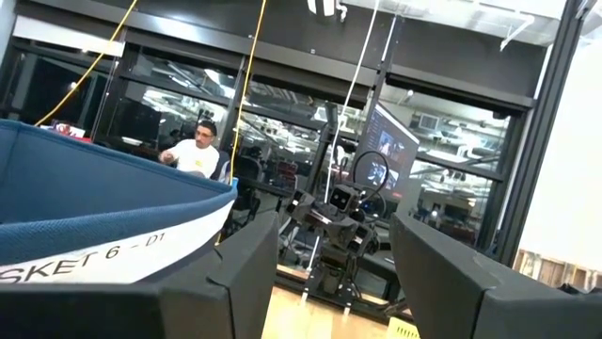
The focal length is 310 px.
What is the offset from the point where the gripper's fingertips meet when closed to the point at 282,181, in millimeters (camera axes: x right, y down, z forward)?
(-189, 51, 2469)

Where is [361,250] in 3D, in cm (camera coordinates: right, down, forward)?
(11.1, 15.0, 58.6)

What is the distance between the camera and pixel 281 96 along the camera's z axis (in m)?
2.491

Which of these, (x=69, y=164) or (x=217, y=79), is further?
(x=217, y=79)

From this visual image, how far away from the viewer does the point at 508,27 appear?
6.954 ft

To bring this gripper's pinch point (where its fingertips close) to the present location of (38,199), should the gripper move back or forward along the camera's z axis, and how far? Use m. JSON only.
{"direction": "forward", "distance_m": 0.180}

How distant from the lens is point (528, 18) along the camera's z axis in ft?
6.804

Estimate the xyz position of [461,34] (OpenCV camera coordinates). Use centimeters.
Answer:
(115.1, -101.2, 220.5)

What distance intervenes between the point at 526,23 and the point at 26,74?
395.6 centimetres

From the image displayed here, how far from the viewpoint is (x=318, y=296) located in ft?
2.079

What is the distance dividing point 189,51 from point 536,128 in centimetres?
238.6

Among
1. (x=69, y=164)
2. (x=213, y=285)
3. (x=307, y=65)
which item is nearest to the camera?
(x=213, y=285)

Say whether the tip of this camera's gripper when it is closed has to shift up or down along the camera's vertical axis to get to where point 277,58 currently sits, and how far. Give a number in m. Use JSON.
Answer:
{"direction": "up", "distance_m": 0.869}

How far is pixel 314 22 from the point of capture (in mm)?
2294

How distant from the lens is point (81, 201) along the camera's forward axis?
285mm

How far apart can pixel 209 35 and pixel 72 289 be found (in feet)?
8.741

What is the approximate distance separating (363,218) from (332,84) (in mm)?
1787

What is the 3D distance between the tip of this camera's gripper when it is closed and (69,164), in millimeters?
300

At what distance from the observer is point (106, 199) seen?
0.926 feet

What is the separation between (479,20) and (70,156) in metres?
2.588

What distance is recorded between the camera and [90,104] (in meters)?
2.560

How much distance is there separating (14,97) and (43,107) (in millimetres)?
261

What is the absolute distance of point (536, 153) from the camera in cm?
75.2

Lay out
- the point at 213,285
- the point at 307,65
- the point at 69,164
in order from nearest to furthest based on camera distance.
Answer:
the point at 213,285 → the point at 69,164 → the point at 307,65

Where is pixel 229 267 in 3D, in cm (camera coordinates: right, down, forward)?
(-1.6, 2.0, 6.5)
